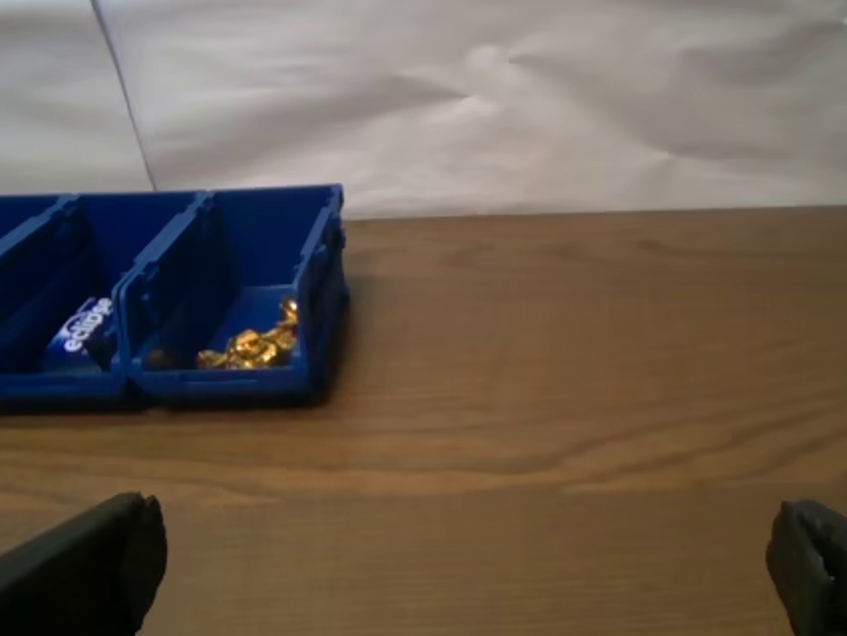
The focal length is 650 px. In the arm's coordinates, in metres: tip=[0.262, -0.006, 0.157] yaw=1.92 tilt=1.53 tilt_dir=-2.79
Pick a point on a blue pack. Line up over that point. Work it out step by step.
Blue pack: pixel (82, 346)
Spot straight below the gripper: below the image
Gap right in the image ≈ -0.240 m
Gap up in the image ≈ 0.238 m
Image right, in the arm's axes = (cos(yaw), sin(yaw)) = (cos(1.92), sin(1.92)) = (-0.342, 0.940)
Image up, in the arm's axes = (-sin(yaw), cos(yaw)) = (-0.940, -0.342)
Move = gap right * image right + gap up * image up = -0.240 * (-0.342, 0.940) + 0.238 * (-0.940, -0.342) = (-0.142, -0.307) m
Target = tip + move = (0.262, -0.006) + (-0.142, -0.307) = (0.120, -0.313) m
Length of the move = sqrt((-0.142)^2 + (-0.307)^2) = 0.338 m
Lined up before moving (within 0.02 m)? 0.338 >= 0.02, so no
